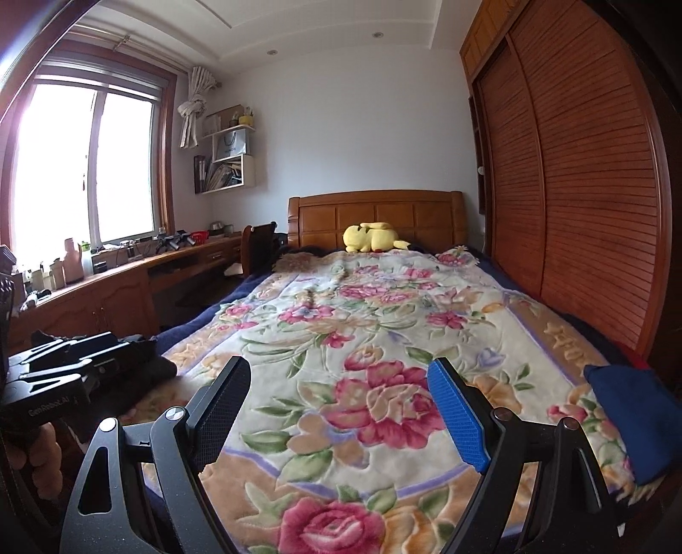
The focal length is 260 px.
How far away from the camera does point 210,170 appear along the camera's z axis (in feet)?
6.300

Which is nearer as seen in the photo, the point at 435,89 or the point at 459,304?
the point at 459,304

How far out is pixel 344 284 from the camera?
4.305 feet

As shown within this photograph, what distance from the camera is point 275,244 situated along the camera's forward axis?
1.853 metres

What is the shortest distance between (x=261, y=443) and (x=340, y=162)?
1.965 metres

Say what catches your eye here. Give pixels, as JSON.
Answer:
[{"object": "blue cloth", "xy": [627, 409]}]

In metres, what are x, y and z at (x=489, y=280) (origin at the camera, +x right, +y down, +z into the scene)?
(0.728, -0.032, 1.127)

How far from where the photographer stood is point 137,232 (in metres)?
1.460

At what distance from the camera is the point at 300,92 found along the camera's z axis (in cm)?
177.6

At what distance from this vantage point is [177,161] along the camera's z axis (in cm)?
167.6

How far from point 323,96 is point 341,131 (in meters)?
0.370

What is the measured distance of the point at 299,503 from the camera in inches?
9.97

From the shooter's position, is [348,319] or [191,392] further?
[348,319]

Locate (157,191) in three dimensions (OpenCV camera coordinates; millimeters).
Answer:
(-1359, -720, 1574)

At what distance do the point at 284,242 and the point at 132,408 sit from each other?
178.2 cm

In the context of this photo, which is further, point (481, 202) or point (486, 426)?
point (481, 202)

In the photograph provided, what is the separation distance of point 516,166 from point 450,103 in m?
1.004

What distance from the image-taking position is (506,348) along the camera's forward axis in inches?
22.54
